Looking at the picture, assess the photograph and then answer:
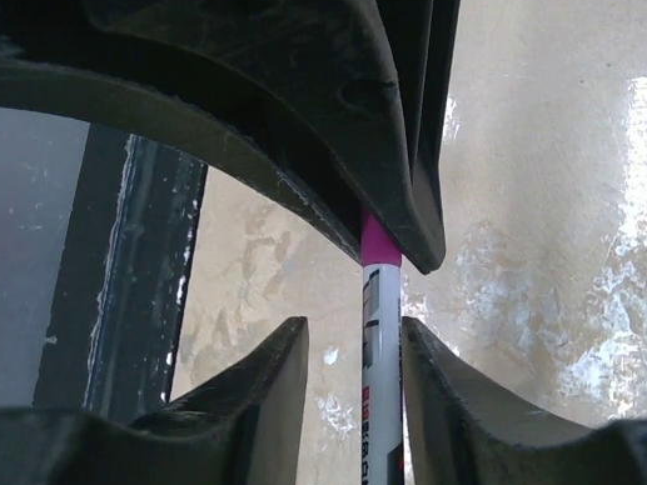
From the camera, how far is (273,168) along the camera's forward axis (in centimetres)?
10.3

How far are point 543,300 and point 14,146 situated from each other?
1.381 ft

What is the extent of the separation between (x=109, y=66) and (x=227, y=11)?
2.4 centimetres

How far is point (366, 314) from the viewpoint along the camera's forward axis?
12.5cm

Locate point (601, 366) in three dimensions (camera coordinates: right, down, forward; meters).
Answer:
(0.128, 0.057, 0.214)

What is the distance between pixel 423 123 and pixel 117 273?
280 millimetres

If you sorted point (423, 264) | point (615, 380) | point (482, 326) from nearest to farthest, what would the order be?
point (423, 264)
point (615, 380)
point (482, 326)

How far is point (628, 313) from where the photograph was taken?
21.4 centimetres

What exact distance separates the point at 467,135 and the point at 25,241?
337 mm

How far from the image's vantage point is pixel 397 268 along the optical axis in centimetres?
12.8

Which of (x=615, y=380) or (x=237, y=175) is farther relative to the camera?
(x=615, y=380)

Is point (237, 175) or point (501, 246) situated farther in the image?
point (501, 246)

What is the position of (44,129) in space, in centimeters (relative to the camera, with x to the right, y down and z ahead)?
(-22.2, -9.0, 41.0)

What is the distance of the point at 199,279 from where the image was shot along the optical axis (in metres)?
0.324

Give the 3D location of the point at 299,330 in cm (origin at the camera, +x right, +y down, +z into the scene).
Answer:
(-0.7, 2.5, 13.8)

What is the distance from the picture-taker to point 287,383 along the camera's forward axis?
0.104 meters

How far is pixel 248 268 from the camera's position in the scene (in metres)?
0.309

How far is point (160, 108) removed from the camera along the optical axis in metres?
0.081

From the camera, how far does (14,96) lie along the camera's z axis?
7.0 cm

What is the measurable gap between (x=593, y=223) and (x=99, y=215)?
321 mm

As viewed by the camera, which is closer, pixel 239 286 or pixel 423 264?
pixel 423 264

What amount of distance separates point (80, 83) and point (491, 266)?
8.48 inches

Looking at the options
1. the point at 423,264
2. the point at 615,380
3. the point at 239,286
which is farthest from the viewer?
the point at 239,286
